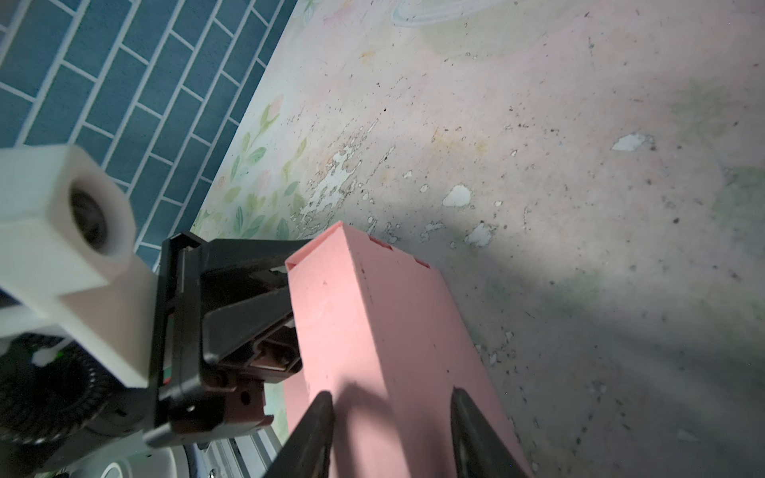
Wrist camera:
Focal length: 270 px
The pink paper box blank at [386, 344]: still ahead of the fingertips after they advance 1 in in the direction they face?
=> no
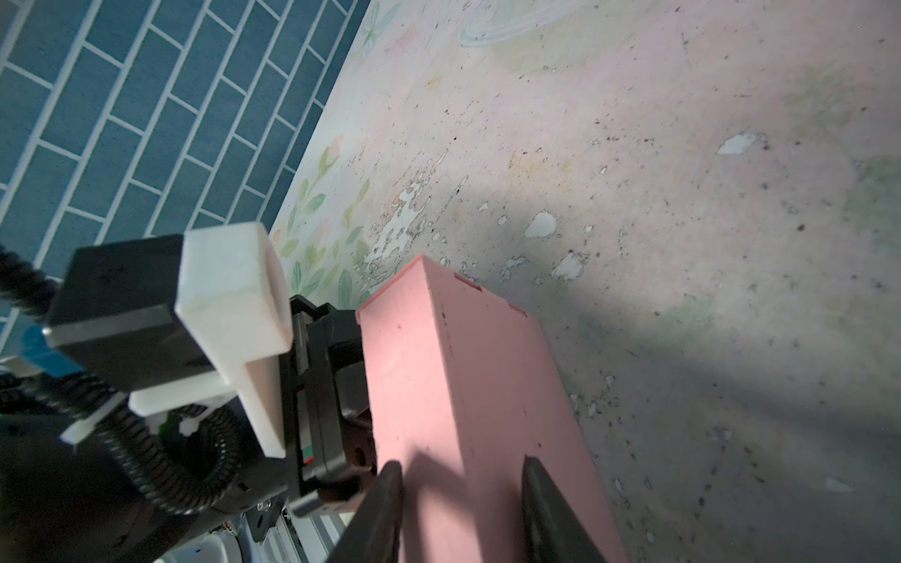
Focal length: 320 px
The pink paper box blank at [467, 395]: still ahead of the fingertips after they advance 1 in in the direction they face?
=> no
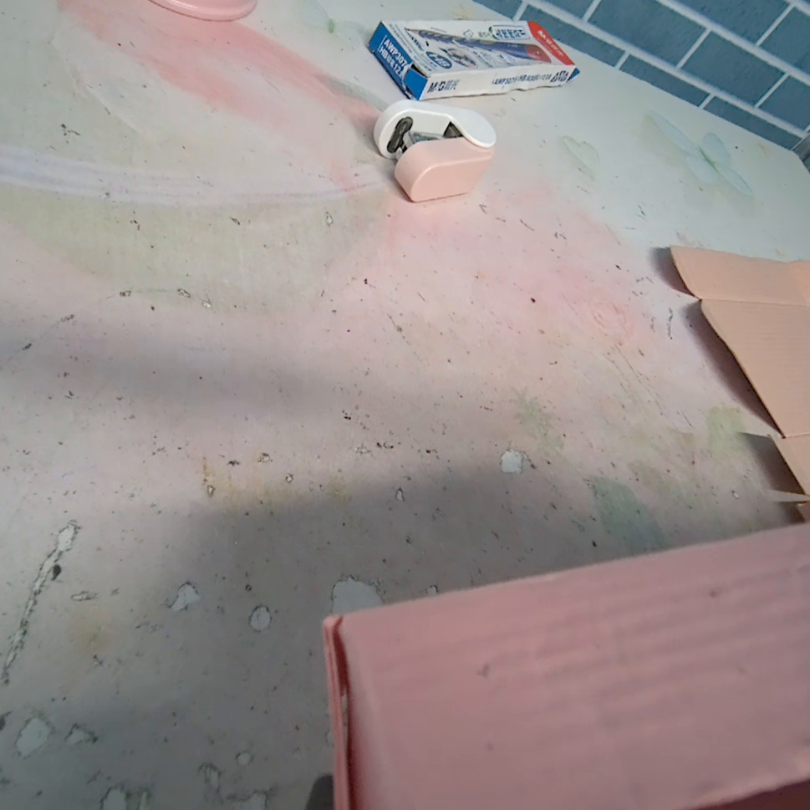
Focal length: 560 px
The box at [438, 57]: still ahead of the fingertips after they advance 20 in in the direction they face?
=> no
